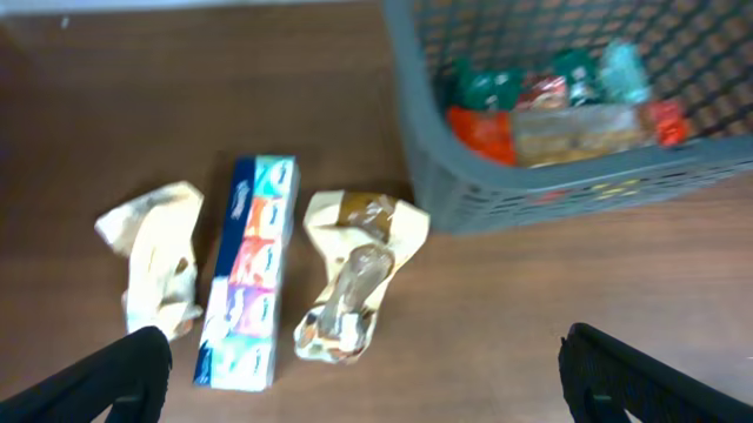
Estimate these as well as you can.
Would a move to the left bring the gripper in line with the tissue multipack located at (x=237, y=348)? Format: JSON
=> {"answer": true}
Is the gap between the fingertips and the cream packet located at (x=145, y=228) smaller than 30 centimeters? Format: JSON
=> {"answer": false}
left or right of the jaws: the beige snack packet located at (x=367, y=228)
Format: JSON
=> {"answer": "left"}
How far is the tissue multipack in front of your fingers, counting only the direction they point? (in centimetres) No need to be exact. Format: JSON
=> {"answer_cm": 22}
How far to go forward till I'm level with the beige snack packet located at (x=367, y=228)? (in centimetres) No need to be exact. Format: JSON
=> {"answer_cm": 33}
